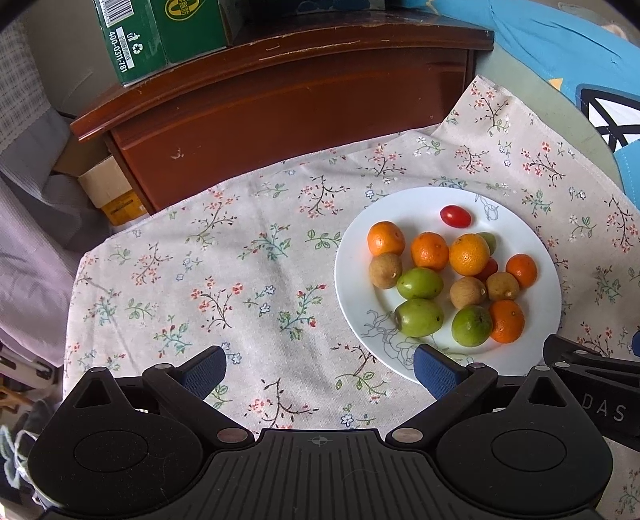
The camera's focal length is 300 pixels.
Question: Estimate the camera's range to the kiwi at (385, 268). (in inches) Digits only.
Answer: 8.7

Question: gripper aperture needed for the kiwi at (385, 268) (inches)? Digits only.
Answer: 1.0

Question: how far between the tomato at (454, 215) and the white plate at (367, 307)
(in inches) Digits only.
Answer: 4.9

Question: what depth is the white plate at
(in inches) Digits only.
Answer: 8.8

